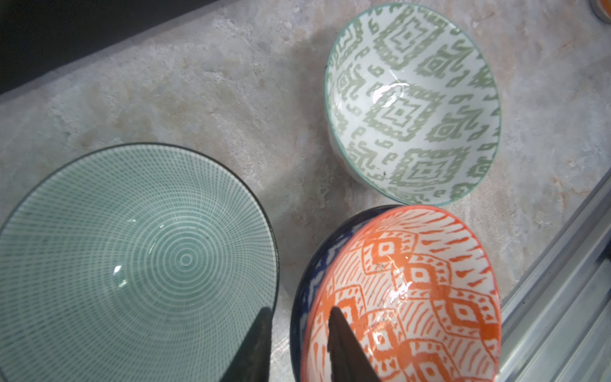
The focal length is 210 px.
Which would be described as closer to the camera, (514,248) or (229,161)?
(229,161)

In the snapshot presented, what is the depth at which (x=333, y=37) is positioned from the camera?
18.6cm

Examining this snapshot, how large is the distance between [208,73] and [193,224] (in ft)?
0.353

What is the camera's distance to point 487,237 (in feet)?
0.640

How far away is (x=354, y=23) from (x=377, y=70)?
0.159ft

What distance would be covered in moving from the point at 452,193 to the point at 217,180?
13.6 centimetres

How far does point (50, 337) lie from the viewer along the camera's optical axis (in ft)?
0.308

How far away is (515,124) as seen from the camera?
21.4 centimetres

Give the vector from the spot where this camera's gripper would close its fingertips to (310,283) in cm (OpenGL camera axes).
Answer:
(0.5, 1.4, -0.2)

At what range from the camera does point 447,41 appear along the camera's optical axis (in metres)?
0.144

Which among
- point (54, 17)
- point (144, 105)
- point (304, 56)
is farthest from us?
point (304, 56)

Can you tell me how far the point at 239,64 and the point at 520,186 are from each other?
0.280 metres

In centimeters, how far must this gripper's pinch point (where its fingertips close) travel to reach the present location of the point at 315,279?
1.8

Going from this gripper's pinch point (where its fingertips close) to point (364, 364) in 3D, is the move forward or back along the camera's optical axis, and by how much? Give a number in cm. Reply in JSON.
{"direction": "back", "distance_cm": 3.1}

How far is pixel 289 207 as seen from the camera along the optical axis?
0.165 meters

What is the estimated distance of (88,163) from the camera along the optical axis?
0.093m

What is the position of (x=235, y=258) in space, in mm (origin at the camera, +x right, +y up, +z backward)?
(-41, -37, -136)

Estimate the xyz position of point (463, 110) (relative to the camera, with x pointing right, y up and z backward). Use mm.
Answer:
(118, 58, -154)

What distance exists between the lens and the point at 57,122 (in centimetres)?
14.3

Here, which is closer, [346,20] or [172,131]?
[172,131]

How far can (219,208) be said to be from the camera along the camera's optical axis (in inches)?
5.02

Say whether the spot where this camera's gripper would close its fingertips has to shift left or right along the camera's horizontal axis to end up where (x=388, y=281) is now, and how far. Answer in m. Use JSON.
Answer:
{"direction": "right", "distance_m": 0.060}

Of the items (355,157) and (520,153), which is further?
(520,153)

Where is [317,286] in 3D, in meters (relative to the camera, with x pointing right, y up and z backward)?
(0.007, -0.035, -0.090)

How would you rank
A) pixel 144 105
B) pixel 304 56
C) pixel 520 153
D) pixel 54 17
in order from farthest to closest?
pixel 520 153 → pixel 304 56 → pixel 144 105 → pixel 54 17

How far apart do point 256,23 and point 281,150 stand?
0.100 meters

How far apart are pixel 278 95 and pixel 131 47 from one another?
0.358 feet
